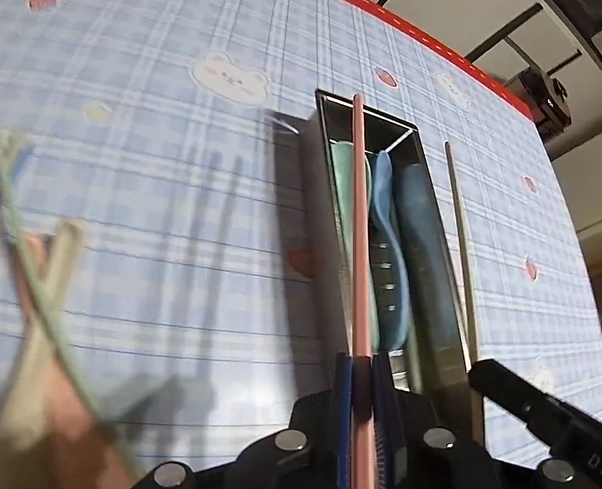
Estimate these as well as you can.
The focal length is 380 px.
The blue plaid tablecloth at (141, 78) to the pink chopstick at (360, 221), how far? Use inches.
7.6
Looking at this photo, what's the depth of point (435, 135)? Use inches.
15.2
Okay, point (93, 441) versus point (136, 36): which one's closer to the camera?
point (93, 441)
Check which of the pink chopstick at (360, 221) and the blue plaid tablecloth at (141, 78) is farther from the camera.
blue plaid tablecloth
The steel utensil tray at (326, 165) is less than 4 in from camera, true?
No.
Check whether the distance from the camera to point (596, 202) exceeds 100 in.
No.
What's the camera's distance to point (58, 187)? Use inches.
7.2
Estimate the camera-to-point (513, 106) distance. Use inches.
22.8
